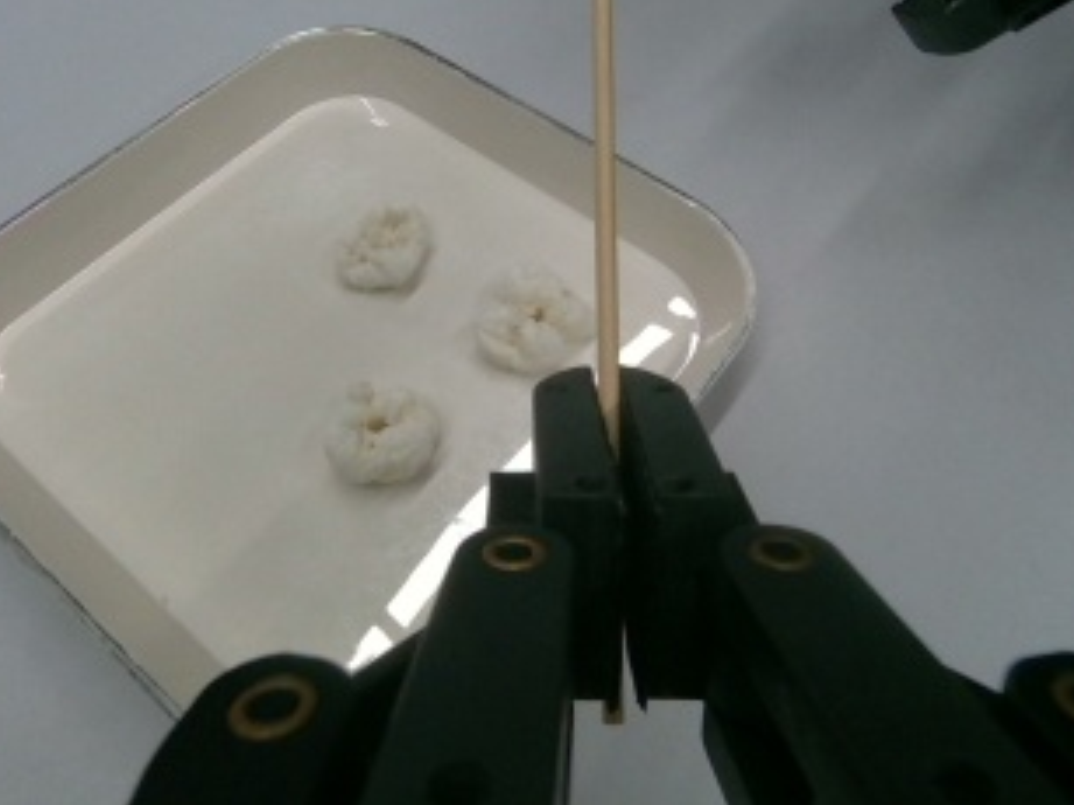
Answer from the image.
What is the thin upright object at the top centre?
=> It is a thin wooden stick.
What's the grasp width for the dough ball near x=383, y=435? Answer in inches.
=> around 0.8 inches
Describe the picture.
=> A black gripper holds a thin wooden stick beside a white tray with three lumpy, whitish round pieces on it, all on a pale grey surface.
